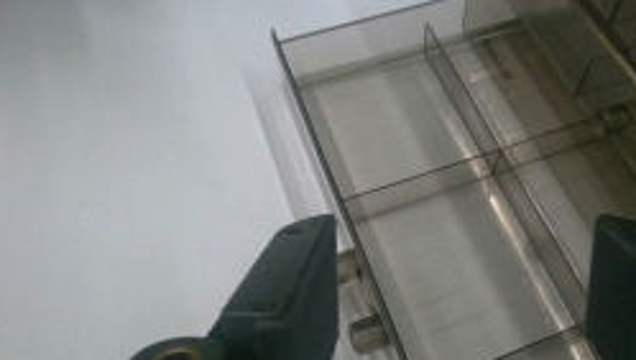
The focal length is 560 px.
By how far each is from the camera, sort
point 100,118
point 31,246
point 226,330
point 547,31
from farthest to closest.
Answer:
point 100,118, point 31,246, point 547,31, point 226,330

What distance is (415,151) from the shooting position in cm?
23.1

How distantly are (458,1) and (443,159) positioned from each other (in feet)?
0.326

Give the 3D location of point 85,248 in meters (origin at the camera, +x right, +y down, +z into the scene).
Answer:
(-0.084, 0.026, 0.219)

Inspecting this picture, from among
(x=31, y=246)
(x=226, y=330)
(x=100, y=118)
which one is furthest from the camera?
(x=100, y=118)

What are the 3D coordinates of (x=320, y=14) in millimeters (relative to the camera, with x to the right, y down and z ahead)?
(3, -81, 282)

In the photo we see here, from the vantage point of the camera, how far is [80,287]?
21.0 cm

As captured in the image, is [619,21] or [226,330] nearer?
[226,330]

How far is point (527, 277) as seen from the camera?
19.6 cm

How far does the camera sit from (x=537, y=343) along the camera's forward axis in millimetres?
181

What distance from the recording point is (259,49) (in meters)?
0.271

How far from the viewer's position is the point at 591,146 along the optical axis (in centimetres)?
22.1

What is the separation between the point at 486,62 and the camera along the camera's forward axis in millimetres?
254

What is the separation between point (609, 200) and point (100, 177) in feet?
0.665

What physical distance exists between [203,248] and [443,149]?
0.104 metres

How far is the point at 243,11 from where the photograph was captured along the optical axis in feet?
0.938

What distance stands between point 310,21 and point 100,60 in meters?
0.096

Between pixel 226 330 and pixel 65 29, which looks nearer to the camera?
pixel 226 330

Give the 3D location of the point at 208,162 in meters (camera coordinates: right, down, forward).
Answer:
(-0.043, -0.007, 0.237)

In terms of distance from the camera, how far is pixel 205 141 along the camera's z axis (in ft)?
0.796

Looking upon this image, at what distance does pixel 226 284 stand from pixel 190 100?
0.296 ft

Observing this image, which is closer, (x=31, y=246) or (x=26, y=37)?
(x=31, y=246)

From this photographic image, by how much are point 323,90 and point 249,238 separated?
7.8 centimetres
